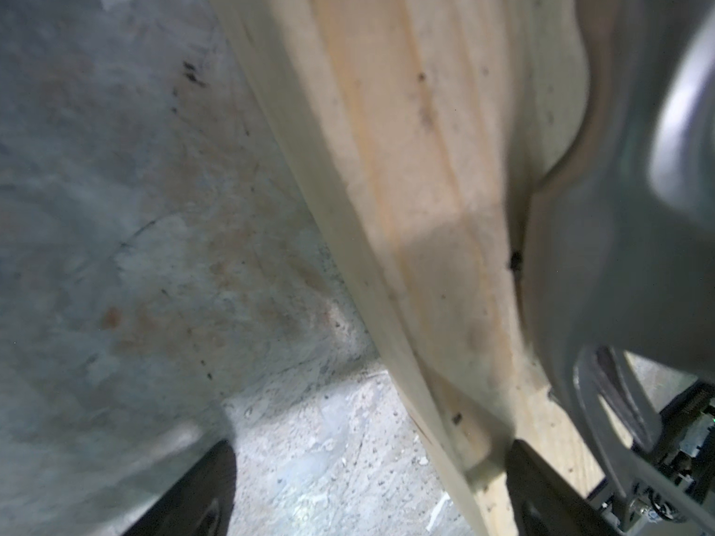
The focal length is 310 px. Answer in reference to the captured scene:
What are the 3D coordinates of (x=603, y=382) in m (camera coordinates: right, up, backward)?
(0.063, -0.027, -0.077)

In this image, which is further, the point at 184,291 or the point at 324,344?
the point at 324,344

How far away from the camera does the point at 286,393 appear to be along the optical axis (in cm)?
10.3

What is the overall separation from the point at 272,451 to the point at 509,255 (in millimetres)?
95

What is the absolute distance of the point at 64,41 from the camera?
6.5 centimetres

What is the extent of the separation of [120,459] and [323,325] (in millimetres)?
64

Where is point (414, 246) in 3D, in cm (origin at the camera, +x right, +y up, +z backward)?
(1.1, 0.4, -6.2)

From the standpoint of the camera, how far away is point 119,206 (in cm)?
7.5

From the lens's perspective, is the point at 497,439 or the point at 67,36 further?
the point at 497,439

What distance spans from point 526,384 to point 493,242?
0.045 meters

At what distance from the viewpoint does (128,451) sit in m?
0.088

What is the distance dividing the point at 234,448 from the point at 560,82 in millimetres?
127

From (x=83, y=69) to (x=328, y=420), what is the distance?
110 millimetres

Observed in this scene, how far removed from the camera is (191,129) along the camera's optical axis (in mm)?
76

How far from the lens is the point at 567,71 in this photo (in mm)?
66

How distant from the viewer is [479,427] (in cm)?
8.5

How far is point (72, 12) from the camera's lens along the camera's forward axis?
0.212 ft

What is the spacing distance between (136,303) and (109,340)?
0.035 feet

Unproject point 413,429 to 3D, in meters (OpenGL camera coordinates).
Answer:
(0.024, -0.064, -0.131)

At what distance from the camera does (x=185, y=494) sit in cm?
7.4

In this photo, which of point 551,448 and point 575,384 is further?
point 551,448
